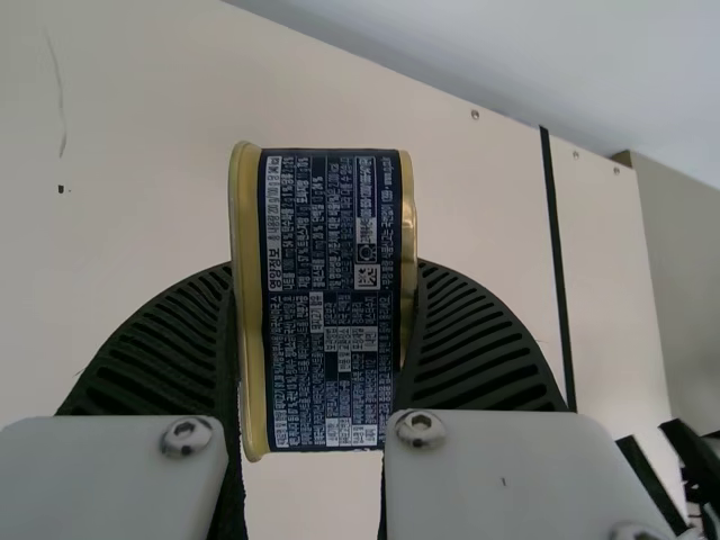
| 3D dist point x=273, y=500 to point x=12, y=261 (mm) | 292 |
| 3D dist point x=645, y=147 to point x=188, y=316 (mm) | 985 |
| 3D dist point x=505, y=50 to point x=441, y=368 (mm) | 606 |
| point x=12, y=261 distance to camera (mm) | 320 |
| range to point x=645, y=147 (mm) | 850 |
